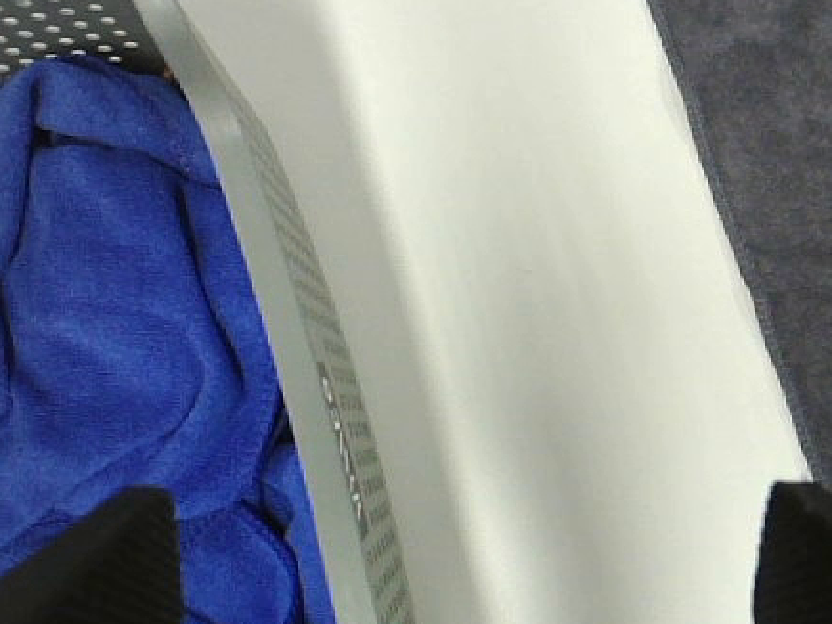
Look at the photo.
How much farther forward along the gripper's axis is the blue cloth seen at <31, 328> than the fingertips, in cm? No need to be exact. 22
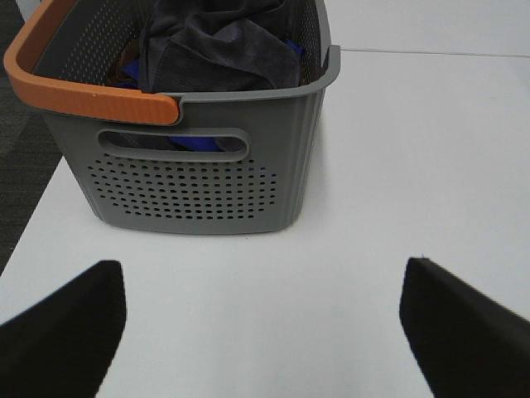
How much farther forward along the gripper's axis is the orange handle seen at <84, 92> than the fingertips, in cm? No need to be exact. 19
